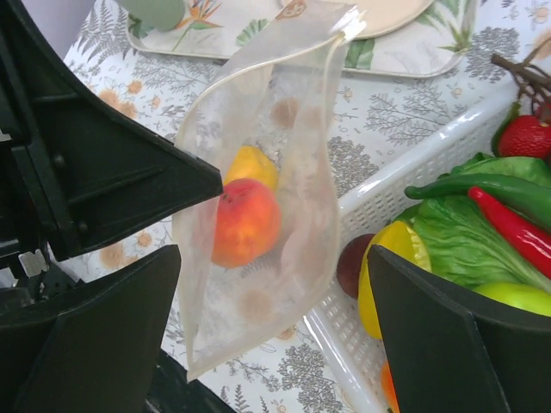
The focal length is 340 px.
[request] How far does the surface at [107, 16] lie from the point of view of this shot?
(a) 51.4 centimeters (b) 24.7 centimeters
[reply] (a)
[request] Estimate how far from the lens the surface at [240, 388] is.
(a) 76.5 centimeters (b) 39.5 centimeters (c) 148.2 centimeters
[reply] (b)
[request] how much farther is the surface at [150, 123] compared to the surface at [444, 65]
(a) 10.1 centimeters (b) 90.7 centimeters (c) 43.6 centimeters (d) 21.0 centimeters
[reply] (a)
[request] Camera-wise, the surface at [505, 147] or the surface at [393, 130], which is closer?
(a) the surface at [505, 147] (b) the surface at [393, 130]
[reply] (a)
